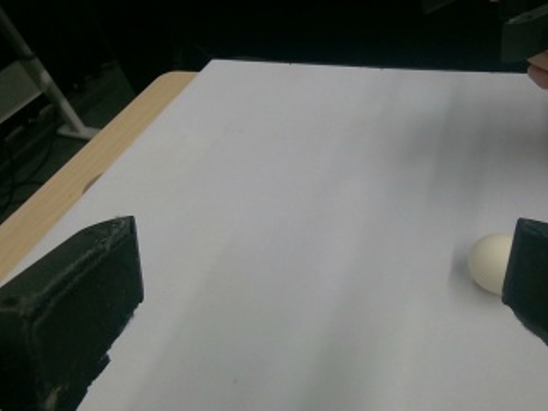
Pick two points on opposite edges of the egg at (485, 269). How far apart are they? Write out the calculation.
Real size: about 3.6 cm
Opposite edges: (481, 288), (493, 235)
Size in the image = sqrt((493 - 481)^2 + (288 - 235)^2) = 54 px
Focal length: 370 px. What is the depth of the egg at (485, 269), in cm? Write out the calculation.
Depth = focal length * real size / size in the image = 370 * 3.6 / 54 = 24.7 cm
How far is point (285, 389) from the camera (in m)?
0.232
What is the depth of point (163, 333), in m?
0.269
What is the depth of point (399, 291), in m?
0.264
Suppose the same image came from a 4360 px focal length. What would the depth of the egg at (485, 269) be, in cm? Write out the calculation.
Depth = focal length * real size / size in the image = 4360 * 3.6 / 54 = 290.7 cm
